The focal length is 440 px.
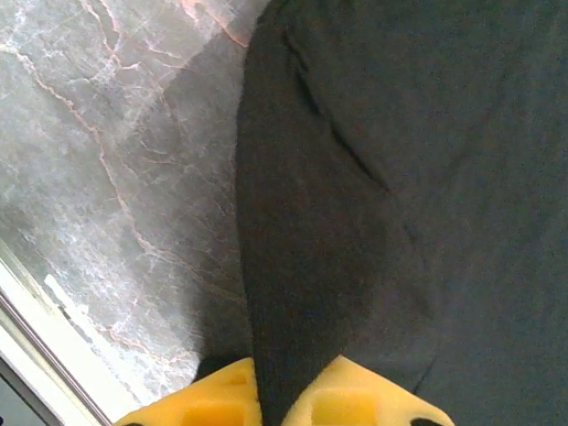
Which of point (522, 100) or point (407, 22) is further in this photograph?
point (522, 100)

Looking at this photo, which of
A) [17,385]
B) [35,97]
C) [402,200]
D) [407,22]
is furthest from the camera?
[402,200]

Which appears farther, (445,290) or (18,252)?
(445,290)

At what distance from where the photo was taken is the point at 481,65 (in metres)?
0.24

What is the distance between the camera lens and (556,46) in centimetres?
24.6

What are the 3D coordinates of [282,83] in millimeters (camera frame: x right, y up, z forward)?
(-1, 64, 214)

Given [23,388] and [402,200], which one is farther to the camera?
[402,200]

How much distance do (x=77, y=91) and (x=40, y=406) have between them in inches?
5.96

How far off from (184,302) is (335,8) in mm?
167

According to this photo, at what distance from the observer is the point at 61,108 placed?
18.3 centimetres

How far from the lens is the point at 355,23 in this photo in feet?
0.71

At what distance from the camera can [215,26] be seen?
0.20 meters

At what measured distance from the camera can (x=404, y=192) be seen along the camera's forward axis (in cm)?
24.2

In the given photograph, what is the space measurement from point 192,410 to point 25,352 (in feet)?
0.55

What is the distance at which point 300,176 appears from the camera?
21.8 centimetres

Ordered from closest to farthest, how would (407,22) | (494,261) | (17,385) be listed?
(17,385) → (407,22) → (494,261)

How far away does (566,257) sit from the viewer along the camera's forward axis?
0.913 feet

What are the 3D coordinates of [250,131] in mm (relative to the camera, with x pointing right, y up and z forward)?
(-16, 40, 211)

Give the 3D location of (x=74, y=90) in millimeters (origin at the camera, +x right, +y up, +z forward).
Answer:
(-90, 53, 183)

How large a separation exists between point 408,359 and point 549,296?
104 millimetres

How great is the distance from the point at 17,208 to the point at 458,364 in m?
0.26

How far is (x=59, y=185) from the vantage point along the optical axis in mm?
189
